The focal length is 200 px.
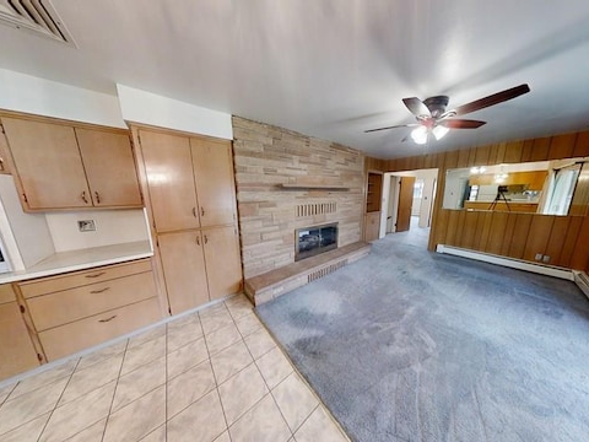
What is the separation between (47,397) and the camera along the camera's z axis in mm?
1704

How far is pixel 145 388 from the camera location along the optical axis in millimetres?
1688

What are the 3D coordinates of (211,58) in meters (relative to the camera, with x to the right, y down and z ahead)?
(-0.57, -1.18, 1.49)

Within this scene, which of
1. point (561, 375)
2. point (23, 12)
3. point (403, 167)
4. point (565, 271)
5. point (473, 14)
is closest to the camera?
point (473, 14)

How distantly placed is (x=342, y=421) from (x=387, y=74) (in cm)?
259

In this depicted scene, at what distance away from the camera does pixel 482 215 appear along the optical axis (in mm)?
3638

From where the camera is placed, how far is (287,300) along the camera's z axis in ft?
8.95

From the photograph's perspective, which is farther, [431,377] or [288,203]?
[288,203]

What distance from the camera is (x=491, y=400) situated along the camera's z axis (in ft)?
4.32

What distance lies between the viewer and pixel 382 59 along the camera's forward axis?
1.38 metres

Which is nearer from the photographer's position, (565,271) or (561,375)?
(561,375)

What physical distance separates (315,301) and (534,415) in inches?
78.2

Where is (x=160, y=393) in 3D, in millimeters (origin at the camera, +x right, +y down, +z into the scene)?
(-1007, 1340, 1639)

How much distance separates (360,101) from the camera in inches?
79.8

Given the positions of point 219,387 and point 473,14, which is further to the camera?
point 219,387

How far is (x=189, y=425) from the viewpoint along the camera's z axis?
1397mm

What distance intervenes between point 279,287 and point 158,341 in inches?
54.9

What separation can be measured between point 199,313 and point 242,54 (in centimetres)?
274

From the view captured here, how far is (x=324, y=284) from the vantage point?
3.10 metres

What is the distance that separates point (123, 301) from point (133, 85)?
2104mm

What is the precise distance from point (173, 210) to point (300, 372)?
6.86 feet

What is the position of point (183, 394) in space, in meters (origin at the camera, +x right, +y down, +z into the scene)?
(-0.82, 1.34, 1.61)

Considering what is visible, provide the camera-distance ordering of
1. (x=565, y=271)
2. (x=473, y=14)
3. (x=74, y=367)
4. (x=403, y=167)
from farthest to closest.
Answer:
1. (x=403, y=167)
2. (x=565, y=271)
3. (x=74, y=367)
4. (x=473, y=14)
